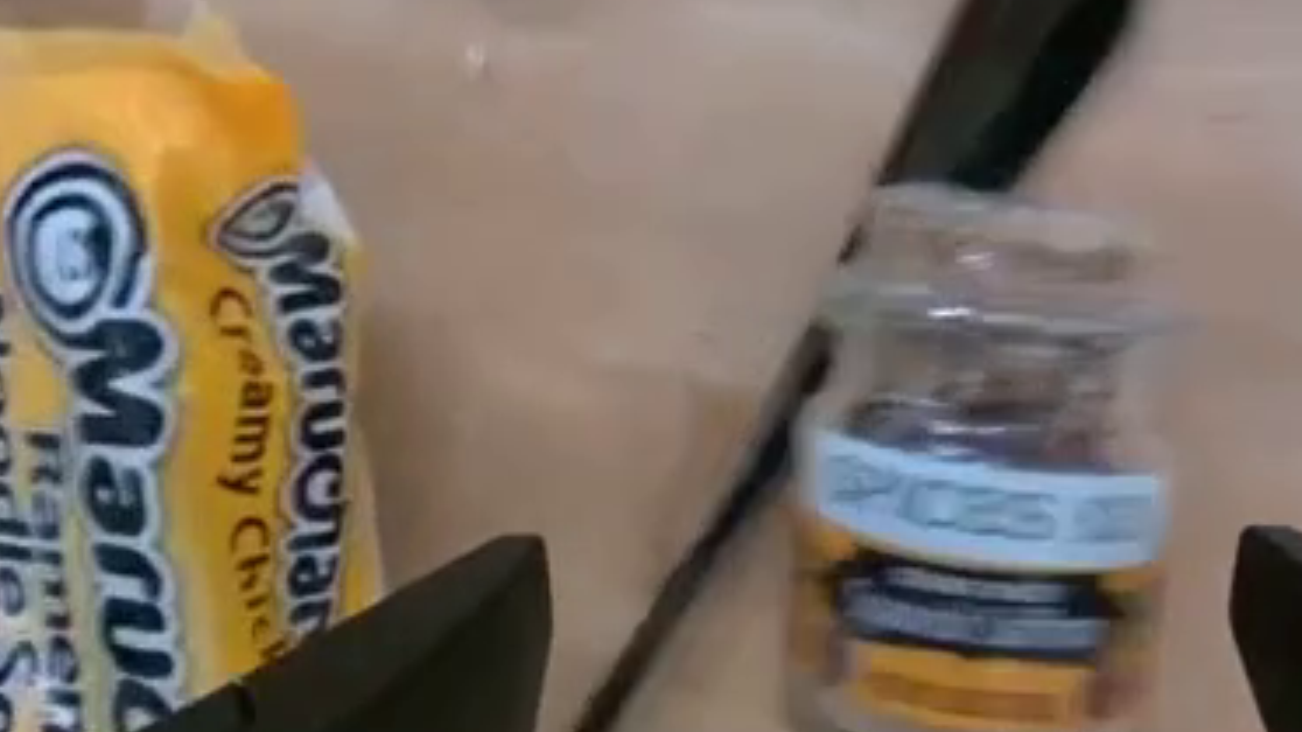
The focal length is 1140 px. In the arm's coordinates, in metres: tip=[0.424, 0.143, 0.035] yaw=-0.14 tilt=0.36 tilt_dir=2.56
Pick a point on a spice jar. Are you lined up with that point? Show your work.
Spice jar: at (981, 446)
Going straight down, the gripper lands at: (922, 591)
Gap right in the image ≈ 0.004 m
Gap up in the image ≈ 0.015 m
Image right, in the arm's axes = (cos(yaw), sin(yaw)) = (cos(-0.14), sin(-0.14)) = (0.990, -0.140)
Image up, in the arm's axes = (-sin(yaw), cos(yaw)) = (0.140, 0.990)
Move = gap right · image right + gap up · image up = 0.004 · (0.990, -0.140) + 0.015 · (0.140, 0.990) = (0.006, 0.014) m
New position = tip + move = (0.424, 0.143) + (0.006, 0.014) = (0.430, 0.157) m
Distance to move = √(0.006² + 0.014²) = 0.015 m
Lined up (within 0.02 m)? 0.015 < 0.02, so yes
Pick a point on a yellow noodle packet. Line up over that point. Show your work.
Yellow noodle packet: at (33, 492)
Going straight down, the gripper lands at: (922, 591)
Gap right in the image ≈ -0.103 m
Gap up in the image ≈ 0.003 m
Image right, in the arm's axes = (cos(yaw), sin(yaw)) = (cos(-0.14), sin(-0.14)) = (0.990, -0.140)
Image up, in the arm's axes = (-sin(yaw), cos(yaw)) = (0.140, 0.990)
Move = gap right · image right + gap up · image up = -0.103 · (0.990, -0.140) + 0.003 · (0.140, 0.990) = (-0.102, 0.017) m
New position = tip + move = (0.424, 0.143) + (-0.102, 0.017) = (0.322, 0.160) m
Distance to move = √((-0.102)² + 0.017²) = 0.103 m
Lined up to begin with (within 0.02 m)? 0.103 ≥ 0.02, so no
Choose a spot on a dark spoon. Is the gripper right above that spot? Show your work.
Dark spoon: at (1044, 8)
Going straight down, the gripper lands at: (922, 591)
Gap right in the image ≈ 0.003 m
Gap up in the image ≈ 0.058 m
Image right, in the arm's axes = (cos(yaw), sin(yaw)) = (cos(-0.14), sin(-0.14)) = (0.990, -0.140)
Image up, in the arm's axes = (-sin(yaw), cos(yaw)) = (0.140, 0.990)
Move = gap right · image right + gap up · image up = 0.003 · (0.990, -0.140) + 0.058 · (0.140, 0.990) = (0.011, 0.057) m
New position = tip + move = (0.424, 0.143) + (0.011, 0.057) = (0.435, 0.200) m
Distance to move = √(0.011² + 0.057²) = 0.058 m
Lined up (within 0.02 m)? 0.058 ≥ 0.02, so no
